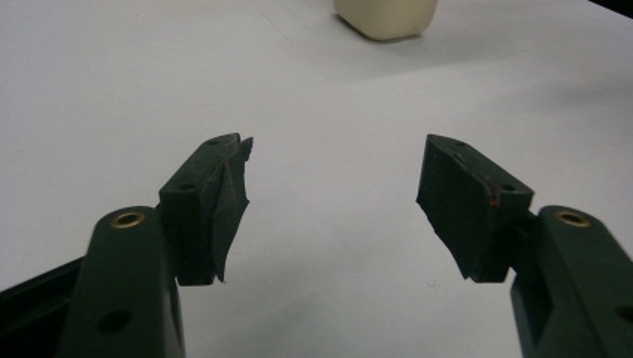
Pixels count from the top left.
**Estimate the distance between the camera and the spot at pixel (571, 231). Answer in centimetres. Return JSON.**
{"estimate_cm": 6.7}

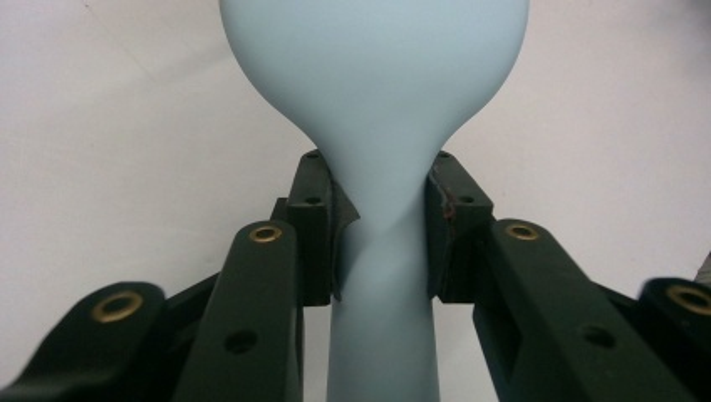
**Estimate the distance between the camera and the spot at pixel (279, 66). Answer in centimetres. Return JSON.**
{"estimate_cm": 7.3}

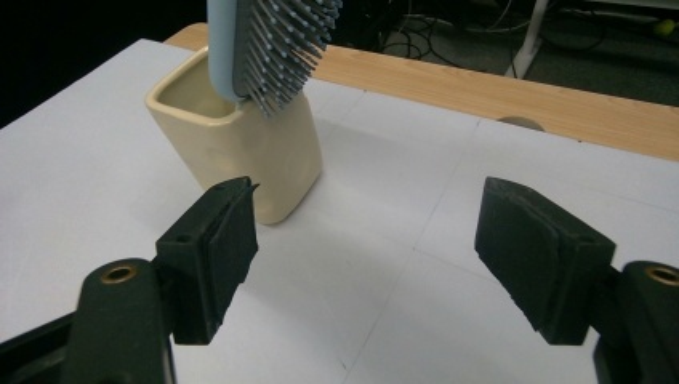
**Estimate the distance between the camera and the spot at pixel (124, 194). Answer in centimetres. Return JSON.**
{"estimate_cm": 32.2}

